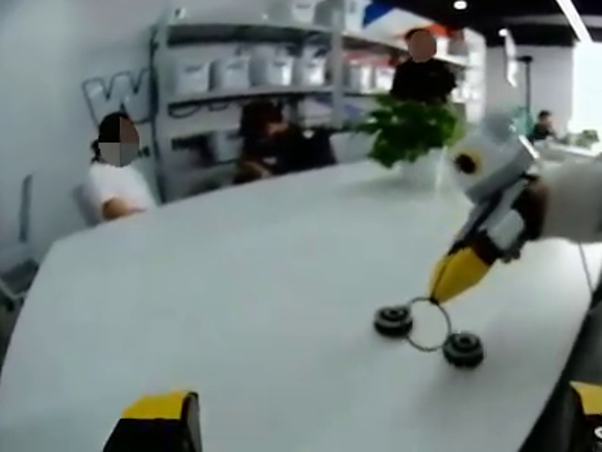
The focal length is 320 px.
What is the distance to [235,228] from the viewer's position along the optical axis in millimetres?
756

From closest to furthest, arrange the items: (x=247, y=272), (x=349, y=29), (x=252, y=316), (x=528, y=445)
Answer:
1. (x=528, y=445)
2. (x=252, y=316)
3. (x=247, y=272)
4. (x=349, y=29)

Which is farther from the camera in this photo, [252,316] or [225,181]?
[225,181]

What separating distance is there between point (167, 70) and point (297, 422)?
2.18 m

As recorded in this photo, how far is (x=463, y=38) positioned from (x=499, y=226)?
4782 mm

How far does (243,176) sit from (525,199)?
1.79 metres

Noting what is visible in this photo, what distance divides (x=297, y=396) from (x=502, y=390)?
0.618ft

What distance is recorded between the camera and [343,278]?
46.5 centimetres

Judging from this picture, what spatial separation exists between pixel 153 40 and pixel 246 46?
0.83 metres

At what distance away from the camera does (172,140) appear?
2.48m

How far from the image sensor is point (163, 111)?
190.2 cm

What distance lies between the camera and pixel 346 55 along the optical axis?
9.867ft

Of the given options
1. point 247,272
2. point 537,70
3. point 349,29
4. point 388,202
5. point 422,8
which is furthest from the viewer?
point 537,70

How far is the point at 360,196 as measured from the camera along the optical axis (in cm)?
90.7

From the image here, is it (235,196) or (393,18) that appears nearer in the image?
(235,196)

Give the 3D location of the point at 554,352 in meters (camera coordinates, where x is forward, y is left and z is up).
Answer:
(0.238, -0.256, -0.133)

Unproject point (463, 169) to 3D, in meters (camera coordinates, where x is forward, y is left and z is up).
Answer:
(0.275, -0.152, 0.057)

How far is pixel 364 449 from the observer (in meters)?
0.20

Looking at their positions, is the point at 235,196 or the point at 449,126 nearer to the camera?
the point at 449,126

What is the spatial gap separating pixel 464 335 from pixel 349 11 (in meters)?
2.99

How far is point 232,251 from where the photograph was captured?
0.62 meters

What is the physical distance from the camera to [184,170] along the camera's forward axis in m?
2.60

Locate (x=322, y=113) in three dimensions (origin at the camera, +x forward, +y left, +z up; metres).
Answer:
(3.013, -0.172, 1.102)
